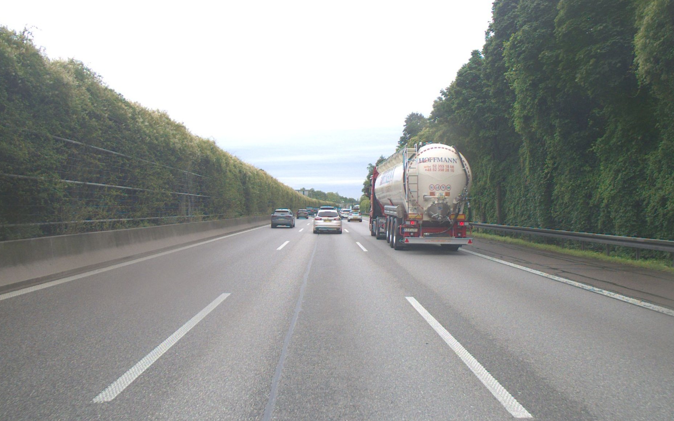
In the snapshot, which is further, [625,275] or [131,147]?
[131,147]

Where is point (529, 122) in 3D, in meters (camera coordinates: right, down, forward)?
(8.69, -3.80, 26.27)

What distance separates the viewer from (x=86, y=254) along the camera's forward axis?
46.8 ft

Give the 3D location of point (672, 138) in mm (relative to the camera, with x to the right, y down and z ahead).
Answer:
(10722, -2202, 18563)

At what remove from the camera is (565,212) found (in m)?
25.7

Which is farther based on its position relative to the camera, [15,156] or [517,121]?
[517,121]

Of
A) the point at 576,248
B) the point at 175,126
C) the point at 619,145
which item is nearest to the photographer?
the point at 619,145

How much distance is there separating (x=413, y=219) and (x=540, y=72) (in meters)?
9.50

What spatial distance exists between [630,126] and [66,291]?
60.8 feet

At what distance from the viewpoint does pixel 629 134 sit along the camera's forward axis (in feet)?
68.0

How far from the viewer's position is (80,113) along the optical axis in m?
14.8

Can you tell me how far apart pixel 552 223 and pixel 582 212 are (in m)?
4.06

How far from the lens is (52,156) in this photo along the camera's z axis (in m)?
13.7

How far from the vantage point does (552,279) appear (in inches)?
519

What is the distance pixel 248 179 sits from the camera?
147ft

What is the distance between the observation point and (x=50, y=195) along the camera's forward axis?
13.7 metres

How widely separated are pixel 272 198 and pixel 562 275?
184ft

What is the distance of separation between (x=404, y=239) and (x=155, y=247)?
868 cm

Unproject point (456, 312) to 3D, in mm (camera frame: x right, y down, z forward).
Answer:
(1795, 1455, 8767)

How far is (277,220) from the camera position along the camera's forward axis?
45008 millimetres

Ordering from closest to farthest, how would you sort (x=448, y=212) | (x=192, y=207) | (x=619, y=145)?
(x=448, y=212)
(x=619, y=145)
(x=192, y=207)

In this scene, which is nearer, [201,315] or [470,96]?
[201,315]

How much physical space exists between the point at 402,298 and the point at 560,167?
1808 cm
